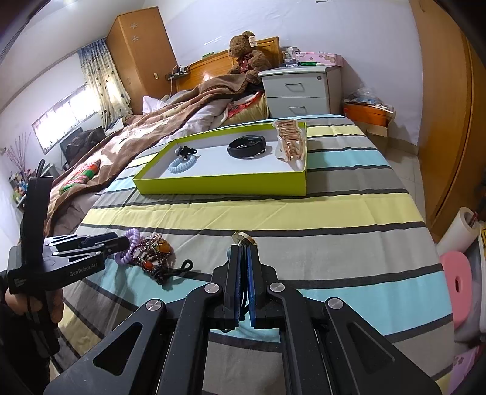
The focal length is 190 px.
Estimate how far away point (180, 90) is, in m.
1.932
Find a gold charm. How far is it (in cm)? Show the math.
Position in the image: (243, 237)
Edge pixels: (232, 237), (253, 238)
Size in the image = √((253 - 232)² + (238 - 237)²) = 21 px
Real size ≈ 1.5 cm
Depth = focal length · real size / size in the image = 190 · 1.5 / 21 = 13.6 cm
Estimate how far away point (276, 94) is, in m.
0.939
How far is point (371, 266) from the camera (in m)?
0.123
